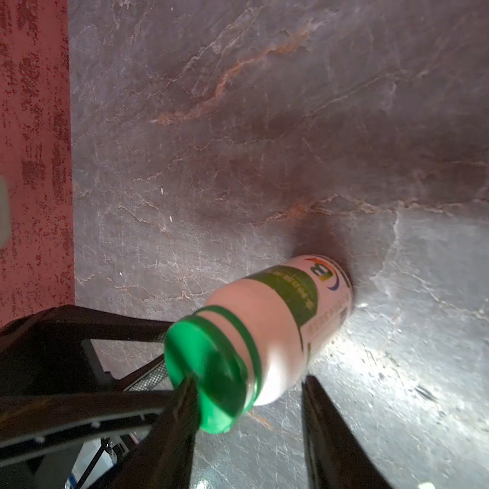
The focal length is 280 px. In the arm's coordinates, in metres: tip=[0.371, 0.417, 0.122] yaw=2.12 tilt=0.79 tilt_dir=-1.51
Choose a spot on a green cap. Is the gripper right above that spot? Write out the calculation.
Green cap: at (205, 368)
Going straight down, the gripper lands at: (253, 385)
Offset right in the image ≈ -0.012 m
Offset up in the image ≈ 0.006 m
Image right, in the arm's axes = (cos(yaw), sin(yaw)) = (cos(2.12), sin(2.12)) = (-0.522, 0.853)
Image up, in the arm's axes = (-sin(yaw), cos(yaw)) = (-0.853, -0.522)
Move = offset right × image right + offset up × image up = -0.012 × (-0.522, 0.853) + 0.006 × (-0.853, -0.522) = (0.001, -0.013) m
Goal = tip + move = (0.371, 0.417) + (0.001, -0.013) = (0.372, 0.404) m
Length of the move = √(0.001² + (-0.013)²) = 0.013 m
Lined up (within 0.02 m)? 0.013 < 0.02, so yes
